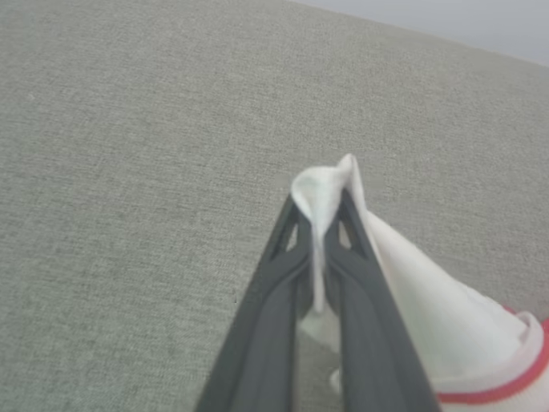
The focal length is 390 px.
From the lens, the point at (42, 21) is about 31.2 centimeters away.
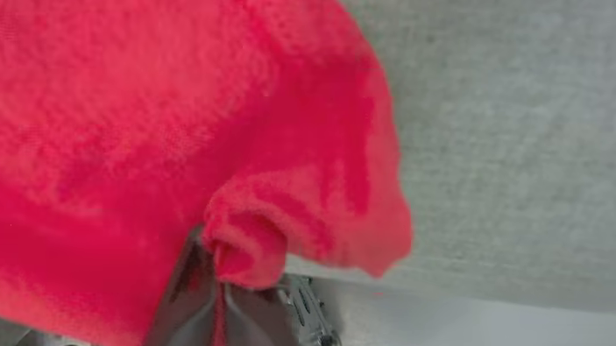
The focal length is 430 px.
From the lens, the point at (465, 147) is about 10.3 centimeters away.
